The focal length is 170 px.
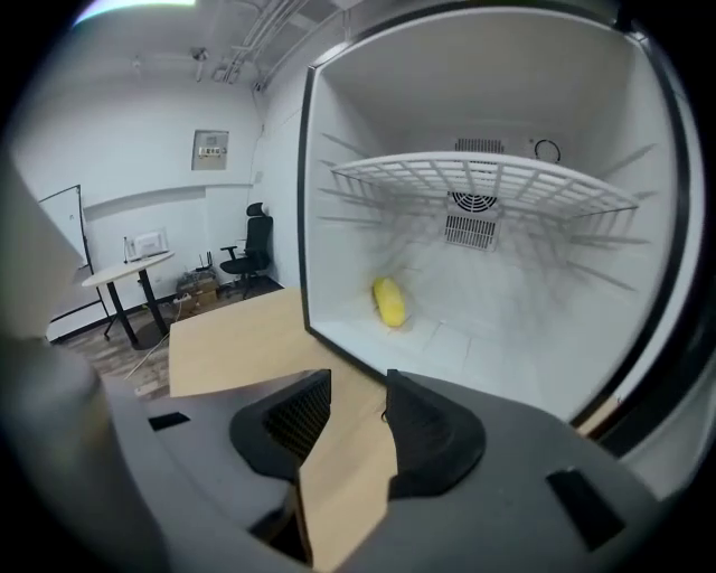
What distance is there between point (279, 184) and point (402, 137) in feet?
6.272

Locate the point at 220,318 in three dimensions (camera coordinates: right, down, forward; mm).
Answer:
(-345, 78, 350)

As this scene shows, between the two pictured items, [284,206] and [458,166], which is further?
[284,206]

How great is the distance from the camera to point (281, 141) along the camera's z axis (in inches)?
56.71

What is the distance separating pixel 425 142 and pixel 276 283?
8.018 feet

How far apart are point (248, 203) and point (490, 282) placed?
9.451ft

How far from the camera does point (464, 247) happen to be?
267 millimetres

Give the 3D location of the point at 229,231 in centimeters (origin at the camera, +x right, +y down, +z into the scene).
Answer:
(-185.0, -80.5, 200.9)

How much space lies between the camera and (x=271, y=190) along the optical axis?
1774 millimetres

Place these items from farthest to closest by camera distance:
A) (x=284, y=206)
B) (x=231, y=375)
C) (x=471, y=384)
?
(x=284, y=206), (x=231, y=375), (x=471, y=384)

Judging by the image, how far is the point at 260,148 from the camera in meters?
1.772

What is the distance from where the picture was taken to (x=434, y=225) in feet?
0.957

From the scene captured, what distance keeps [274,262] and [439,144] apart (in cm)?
230.9

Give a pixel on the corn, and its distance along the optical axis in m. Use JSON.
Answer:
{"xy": [388, 302], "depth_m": 0.294}

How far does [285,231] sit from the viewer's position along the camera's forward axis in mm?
1744

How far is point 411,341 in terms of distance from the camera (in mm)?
263

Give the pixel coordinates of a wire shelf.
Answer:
[481, 179]

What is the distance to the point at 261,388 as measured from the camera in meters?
0.066

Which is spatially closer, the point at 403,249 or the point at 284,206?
the point at 403,249
